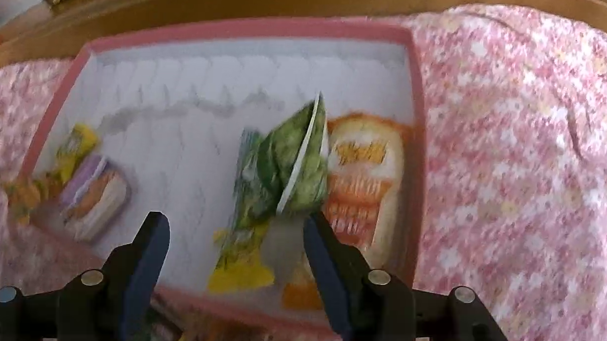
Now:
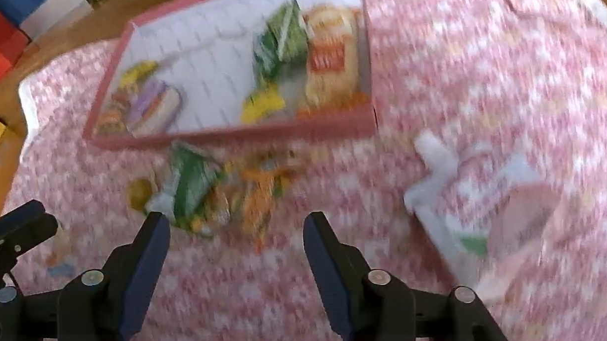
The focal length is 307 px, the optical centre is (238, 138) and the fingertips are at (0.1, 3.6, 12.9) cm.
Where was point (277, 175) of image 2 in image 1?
out of view
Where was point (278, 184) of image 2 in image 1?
out of view
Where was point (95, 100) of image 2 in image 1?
[35, 139]
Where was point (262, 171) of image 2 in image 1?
out of view
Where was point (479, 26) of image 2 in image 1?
[542, 175]
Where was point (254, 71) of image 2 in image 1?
[236, 196]
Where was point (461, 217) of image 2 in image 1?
out of view
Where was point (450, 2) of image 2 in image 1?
[515, 127]
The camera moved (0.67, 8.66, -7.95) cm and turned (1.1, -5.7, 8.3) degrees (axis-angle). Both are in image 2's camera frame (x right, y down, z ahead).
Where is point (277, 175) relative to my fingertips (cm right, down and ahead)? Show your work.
Same point in image 1: out of view, so can't triangulate
Depth ≈ 18.5 cm
Right of the camera = (x − centre x) × depth ÷ focal length = (277 − 238) × 18.5 ÷ 307 = 2.4 cm
Down from the camera = (y − centre y) × depth ÷ focal length = (175 − 138) × 18.5 ÷ 307 = 2.2 cm
From the fingertips = (right, down, depth) − fingertips = (2.4, 2.2, 18.5) − (0.1, 3.6, 12.9) = (2.3, -1.4, 5.6) cm
Between the fingers? no
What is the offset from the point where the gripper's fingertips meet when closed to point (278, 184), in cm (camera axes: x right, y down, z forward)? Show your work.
Same point in image 1: out of view, so can't triangulate
Depth ≈ 18.4 cm
Right of the camera = (x − centre x) × depth ÷ focal length = (278 − 238) × 18.4 ÷ 307 = 2.4 cm
Down from the camera = (y − centre y) × depth ÷ focal length = (184 − 138) × 18.4 ÷ 307 = 2.8 cm
From the fingertips = (right, down, depth) − fingertips = (2.4, 2.8, 18.4) − (0.1, 3.6, 12.9) = (2.3, -0.8, 5.5) cm
Between the fingers? no
